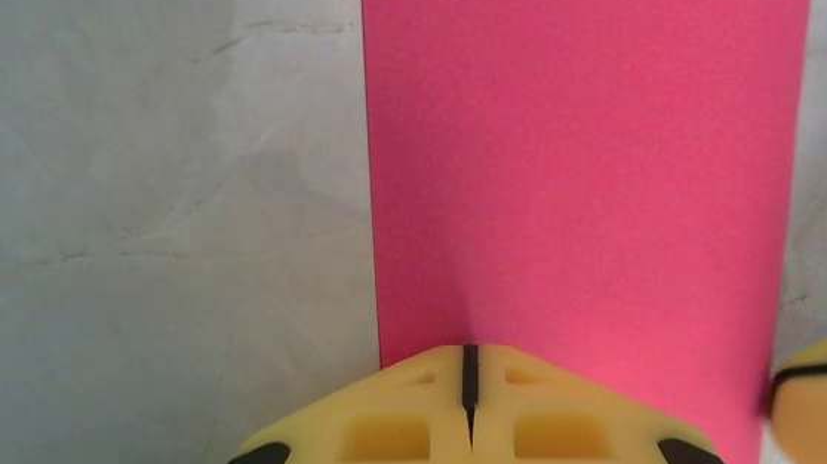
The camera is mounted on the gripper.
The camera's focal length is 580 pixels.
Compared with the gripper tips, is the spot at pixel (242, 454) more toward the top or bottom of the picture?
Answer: bottom
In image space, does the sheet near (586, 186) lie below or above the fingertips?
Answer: above
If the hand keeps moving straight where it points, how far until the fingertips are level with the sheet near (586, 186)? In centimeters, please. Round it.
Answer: 2
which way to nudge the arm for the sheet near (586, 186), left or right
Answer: right
